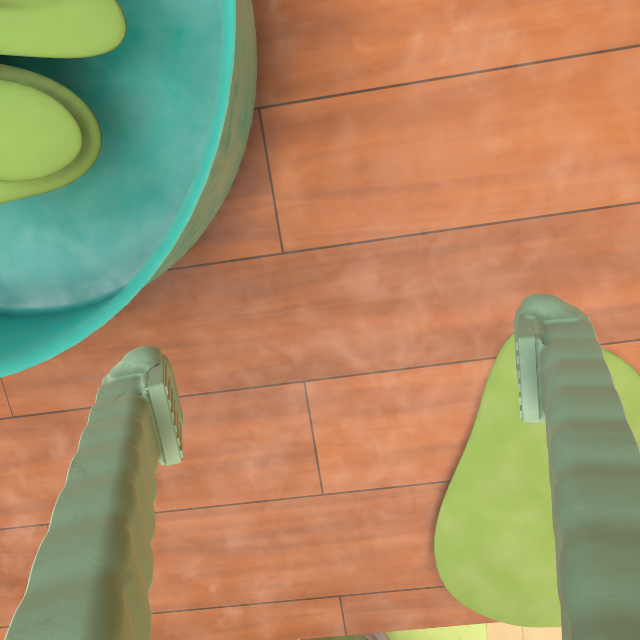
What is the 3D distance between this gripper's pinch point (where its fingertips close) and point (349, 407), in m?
0.371

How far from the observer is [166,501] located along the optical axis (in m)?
0.635

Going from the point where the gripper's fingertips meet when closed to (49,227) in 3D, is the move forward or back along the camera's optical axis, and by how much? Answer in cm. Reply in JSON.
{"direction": "forward", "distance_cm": 31.9}

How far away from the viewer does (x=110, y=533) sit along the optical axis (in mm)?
113

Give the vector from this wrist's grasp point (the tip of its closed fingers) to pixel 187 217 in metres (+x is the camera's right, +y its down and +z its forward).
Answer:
(-0.099, -0.088, 0.135)

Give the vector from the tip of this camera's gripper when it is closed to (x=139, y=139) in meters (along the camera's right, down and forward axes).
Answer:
(-0.184, -0.193, 0.293)

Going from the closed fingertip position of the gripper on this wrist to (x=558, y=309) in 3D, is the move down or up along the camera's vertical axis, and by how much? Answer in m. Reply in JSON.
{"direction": "up", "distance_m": 0.023}

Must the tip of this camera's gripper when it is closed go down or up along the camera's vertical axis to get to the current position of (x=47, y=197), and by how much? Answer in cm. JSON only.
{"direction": "up", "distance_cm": 14.2}

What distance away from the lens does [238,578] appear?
65.9 centimetres

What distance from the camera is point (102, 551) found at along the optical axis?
0.107 meters

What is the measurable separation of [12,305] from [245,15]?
376mm

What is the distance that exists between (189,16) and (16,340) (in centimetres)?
32.9

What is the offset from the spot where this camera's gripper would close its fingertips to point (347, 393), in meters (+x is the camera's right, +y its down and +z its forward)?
(0.020, 0.060, 0.358)

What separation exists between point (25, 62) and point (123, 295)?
0.289m

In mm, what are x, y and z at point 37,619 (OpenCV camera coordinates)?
(-47, 50, 91)

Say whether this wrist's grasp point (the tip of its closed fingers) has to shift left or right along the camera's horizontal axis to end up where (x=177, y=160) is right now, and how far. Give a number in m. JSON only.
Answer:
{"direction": "left", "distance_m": 0.148}

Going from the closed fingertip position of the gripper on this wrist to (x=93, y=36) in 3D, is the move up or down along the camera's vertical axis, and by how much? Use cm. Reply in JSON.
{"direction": "up", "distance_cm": 22.8}

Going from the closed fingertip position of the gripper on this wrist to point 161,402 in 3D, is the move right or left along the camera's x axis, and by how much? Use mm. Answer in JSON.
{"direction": "left", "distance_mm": 67}

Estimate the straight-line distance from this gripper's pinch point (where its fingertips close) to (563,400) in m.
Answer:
0.107

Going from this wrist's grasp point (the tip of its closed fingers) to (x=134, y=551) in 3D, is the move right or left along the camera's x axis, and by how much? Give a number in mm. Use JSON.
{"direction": "left", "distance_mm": 50}
